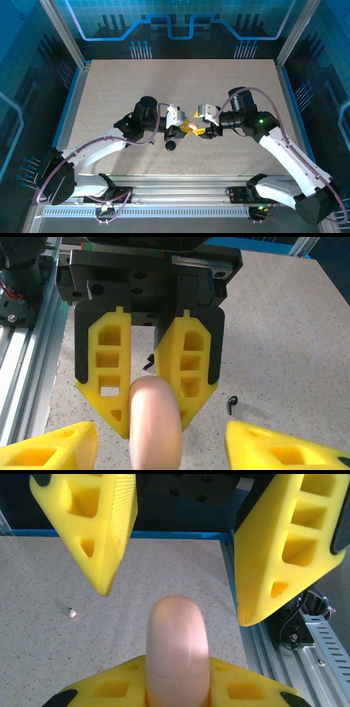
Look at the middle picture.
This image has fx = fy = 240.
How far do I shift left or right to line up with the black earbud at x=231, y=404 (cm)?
Close to 12.0 cm to the right.

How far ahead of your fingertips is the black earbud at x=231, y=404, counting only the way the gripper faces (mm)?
Looks like 241 mm.

